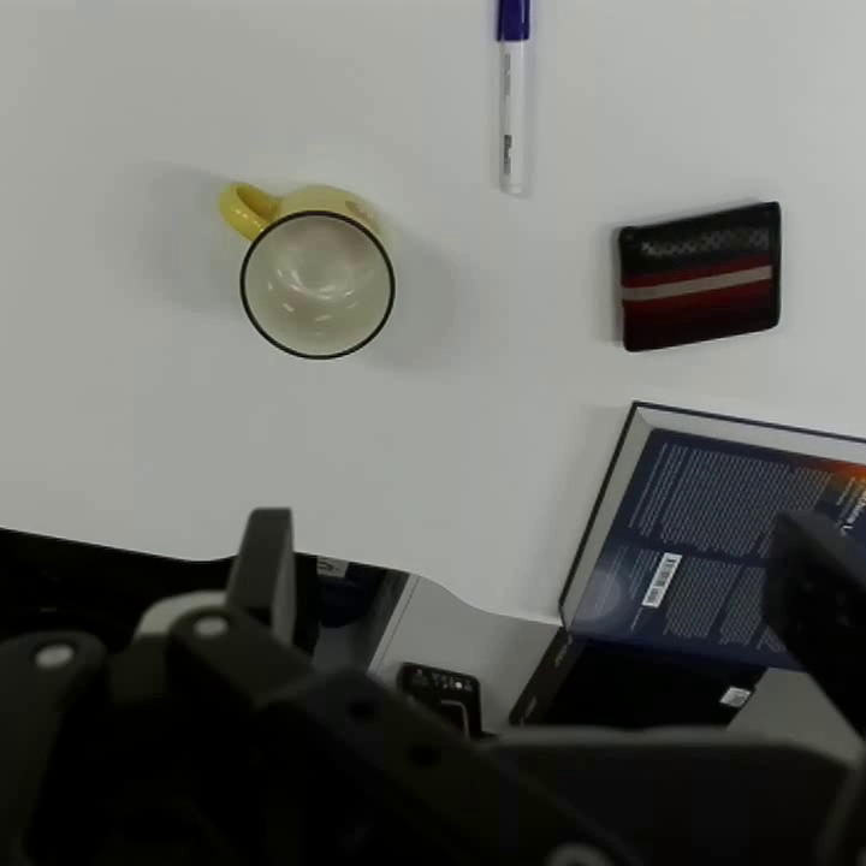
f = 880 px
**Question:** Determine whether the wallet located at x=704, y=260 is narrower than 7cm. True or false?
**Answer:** false

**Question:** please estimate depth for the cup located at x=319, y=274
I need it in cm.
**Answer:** About 59.9cm from the camera.

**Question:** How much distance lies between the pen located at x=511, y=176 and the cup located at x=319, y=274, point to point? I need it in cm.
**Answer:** About 14.4cm.

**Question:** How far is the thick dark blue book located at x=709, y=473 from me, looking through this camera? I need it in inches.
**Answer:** Close to 25.8in.

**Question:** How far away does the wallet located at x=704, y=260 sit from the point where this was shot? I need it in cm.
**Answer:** Maybe 60.2cm.

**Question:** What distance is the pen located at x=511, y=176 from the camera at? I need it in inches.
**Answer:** Roughly 23.2in from the viewpoint.

